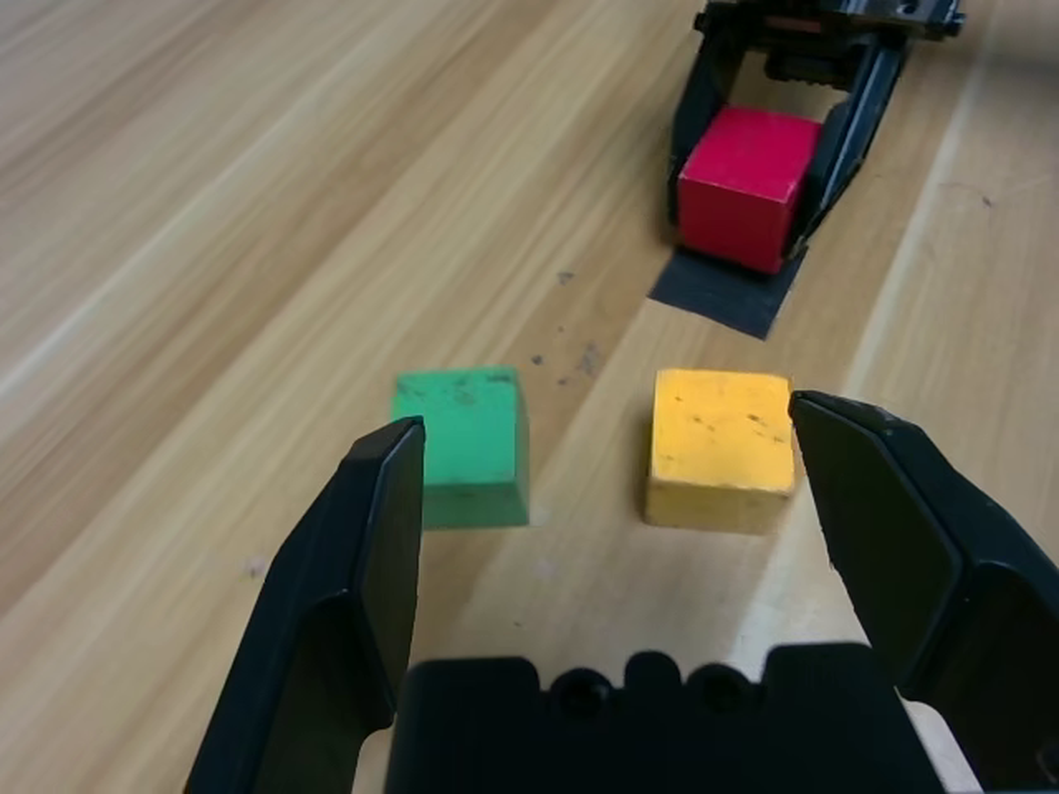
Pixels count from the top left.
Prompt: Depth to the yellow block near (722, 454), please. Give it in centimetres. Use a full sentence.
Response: Looking through the camera, the yellow block near (722, 454) is about 19.3 centimetres away.

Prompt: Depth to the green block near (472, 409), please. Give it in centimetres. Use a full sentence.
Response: Looking through the camera, the green block near (472, 409) is about 20.0 centimetres away.

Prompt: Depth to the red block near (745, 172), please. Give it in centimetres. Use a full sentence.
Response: Looking through the camera, the red block near (745, 172) is about 23.6 centimetres away.

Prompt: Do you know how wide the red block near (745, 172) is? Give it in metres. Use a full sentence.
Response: From the image, the width of the red block near (745, 172) is estimated at 0.041 metres.

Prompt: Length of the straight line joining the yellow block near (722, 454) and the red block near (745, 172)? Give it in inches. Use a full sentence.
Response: distance from the yellow block near (722, 454) to the red block near (745, 172) is roughly 4.3 inches

